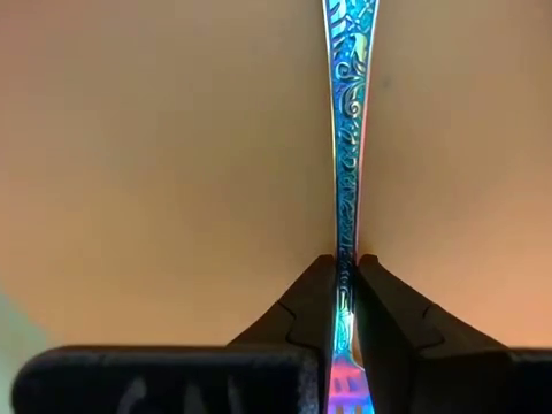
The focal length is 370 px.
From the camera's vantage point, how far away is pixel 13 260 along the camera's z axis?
4.29 inches

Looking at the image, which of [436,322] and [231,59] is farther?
[231,59]

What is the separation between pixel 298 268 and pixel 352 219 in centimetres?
2.4

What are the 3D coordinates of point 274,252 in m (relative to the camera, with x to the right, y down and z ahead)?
(0.000, 0.013, 0.110)

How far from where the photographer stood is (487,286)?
0.11m

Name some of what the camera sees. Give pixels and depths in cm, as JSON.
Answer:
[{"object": "blue fork", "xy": [347, 125], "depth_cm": 8.9}]

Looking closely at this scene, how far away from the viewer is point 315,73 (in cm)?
9.1

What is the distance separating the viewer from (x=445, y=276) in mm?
106

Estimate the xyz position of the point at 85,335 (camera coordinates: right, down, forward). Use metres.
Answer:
(-0.058, 0.039, 0.118)

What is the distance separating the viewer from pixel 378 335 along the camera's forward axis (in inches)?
3.06

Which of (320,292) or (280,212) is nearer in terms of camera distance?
(320,292)

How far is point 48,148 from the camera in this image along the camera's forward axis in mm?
98

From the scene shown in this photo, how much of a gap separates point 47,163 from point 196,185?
1.46 inches

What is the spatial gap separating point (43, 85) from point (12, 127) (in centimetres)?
1.4

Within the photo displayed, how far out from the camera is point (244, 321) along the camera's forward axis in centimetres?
11.7

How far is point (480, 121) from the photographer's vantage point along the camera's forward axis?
0.291 feet

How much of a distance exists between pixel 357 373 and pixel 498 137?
0.07 m
